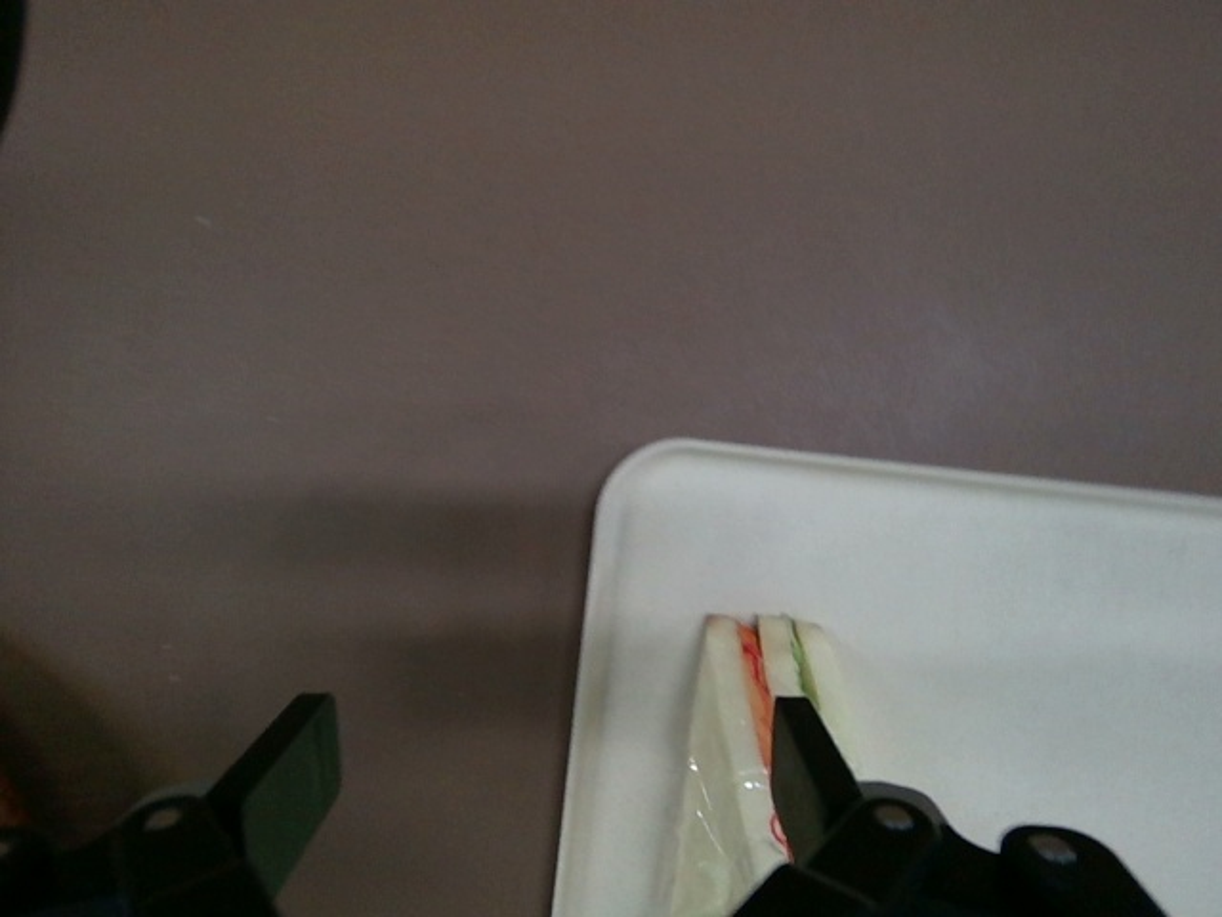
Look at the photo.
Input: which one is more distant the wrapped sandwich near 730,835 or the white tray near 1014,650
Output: the white tray
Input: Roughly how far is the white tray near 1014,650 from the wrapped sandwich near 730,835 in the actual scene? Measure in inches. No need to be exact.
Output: 6in
